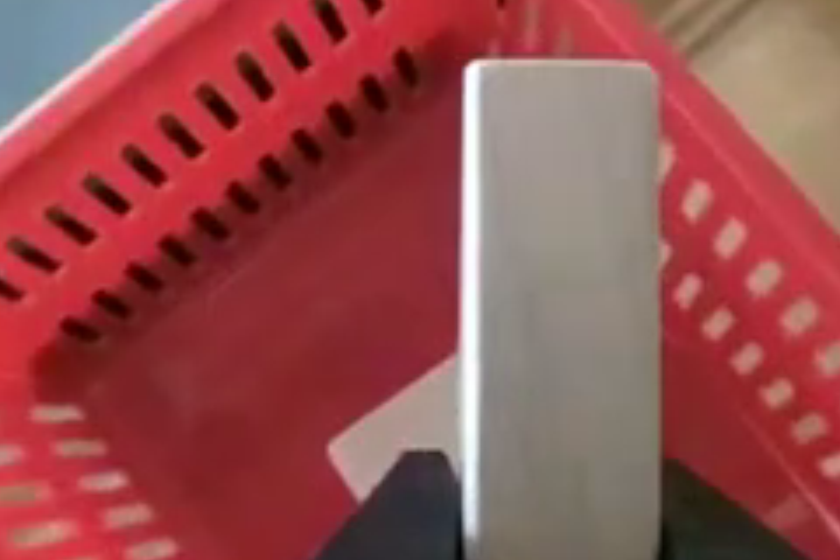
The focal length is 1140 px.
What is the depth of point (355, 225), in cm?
20.0
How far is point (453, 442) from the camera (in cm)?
16.8
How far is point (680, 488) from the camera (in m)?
0.096
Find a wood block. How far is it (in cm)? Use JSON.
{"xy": [561, 117], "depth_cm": 8.6}
